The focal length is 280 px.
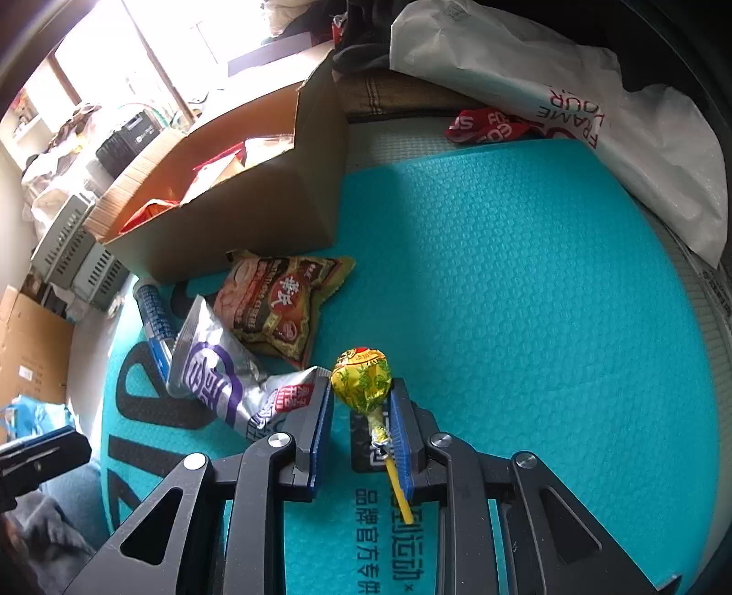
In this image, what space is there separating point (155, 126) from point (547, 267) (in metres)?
2.18

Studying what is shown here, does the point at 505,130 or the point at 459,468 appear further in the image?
the point at 505,130

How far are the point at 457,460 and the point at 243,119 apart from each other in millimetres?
429

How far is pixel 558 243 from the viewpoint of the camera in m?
0.16

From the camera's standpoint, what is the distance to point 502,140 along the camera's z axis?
233mm

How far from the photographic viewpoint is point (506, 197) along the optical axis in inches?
7.63

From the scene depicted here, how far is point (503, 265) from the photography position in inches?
6.68

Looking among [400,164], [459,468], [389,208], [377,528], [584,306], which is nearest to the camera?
[459,468]

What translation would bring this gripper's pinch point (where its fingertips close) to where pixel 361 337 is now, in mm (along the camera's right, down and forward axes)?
(-1, -21, 42)

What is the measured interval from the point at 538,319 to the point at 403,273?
0.09 meters

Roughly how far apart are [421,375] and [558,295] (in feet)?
0.34

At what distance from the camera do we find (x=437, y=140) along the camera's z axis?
26.7cm

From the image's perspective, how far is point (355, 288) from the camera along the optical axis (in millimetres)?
190

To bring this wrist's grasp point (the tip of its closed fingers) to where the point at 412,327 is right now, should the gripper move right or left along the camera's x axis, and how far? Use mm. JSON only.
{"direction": "right", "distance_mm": 30}

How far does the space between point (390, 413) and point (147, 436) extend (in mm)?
218

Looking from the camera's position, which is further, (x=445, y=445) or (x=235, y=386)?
(x=235, y=386)

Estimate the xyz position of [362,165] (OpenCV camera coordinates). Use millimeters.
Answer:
(1, -153, 266)

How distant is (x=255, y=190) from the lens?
157 millimetres

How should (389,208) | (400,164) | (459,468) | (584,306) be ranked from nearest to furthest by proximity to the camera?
(459,468) → (584,306) → (389,208) → (400,164)

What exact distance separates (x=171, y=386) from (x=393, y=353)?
156mm

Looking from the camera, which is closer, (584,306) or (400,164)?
(584,306)

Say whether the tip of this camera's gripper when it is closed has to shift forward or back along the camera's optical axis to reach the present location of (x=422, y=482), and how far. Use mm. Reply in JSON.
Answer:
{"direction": "back", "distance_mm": 63}

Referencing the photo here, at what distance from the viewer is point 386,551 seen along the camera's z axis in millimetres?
107

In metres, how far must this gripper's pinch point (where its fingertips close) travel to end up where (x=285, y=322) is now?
0.06

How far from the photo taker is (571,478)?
0.10 meters

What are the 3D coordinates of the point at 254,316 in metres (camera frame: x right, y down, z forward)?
(-0.064, 0.002, 0.161)

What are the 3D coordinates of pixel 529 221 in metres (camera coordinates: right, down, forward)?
(0.128, -0.069, 0.178)
